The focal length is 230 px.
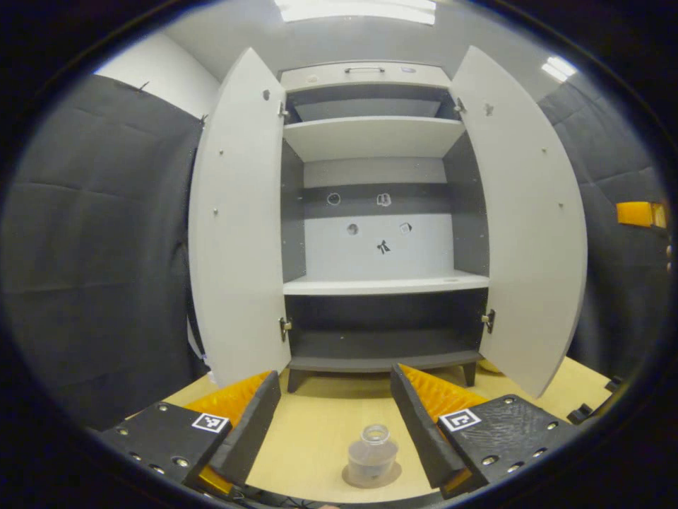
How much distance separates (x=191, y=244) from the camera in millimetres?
242

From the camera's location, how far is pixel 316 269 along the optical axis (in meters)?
0.734

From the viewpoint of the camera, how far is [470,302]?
50.2cm

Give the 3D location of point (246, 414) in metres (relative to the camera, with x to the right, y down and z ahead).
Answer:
(-0.045, 0.091, 0.078)

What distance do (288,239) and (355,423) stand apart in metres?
0.529

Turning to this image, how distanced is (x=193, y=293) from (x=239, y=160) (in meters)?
0.253

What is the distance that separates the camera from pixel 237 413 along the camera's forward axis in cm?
7.9

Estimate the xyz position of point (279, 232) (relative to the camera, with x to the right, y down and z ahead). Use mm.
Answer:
(-133, -57, 491)

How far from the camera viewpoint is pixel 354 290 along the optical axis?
1.471 feet

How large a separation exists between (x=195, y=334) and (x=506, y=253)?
4.256ft

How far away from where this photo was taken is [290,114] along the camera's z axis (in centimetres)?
53.2

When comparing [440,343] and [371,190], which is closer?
[440,343]

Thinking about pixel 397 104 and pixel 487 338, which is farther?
pixel 397 104

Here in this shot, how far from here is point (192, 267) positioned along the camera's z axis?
0.242 meters

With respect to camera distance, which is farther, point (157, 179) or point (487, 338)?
point (157, 179)

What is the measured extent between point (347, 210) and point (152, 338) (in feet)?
3.395

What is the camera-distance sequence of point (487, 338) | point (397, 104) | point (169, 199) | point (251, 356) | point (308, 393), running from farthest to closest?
1. point (169, 199)
2. point (397, 104)
3. point (308, 393)
4. point (487, 338)
5. point (251, 356)

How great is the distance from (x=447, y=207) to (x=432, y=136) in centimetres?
27.7

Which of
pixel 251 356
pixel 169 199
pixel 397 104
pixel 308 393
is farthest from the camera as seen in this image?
pixel 169 199

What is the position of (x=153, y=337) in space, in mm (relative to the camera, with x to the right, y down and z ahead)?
(-820, 416, 683)

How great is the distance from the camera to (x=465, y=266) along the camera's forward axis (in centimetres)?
58.9

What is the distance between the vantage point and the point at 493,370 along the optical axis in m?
0.439

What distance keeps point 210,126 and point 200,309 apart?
0.960 feet
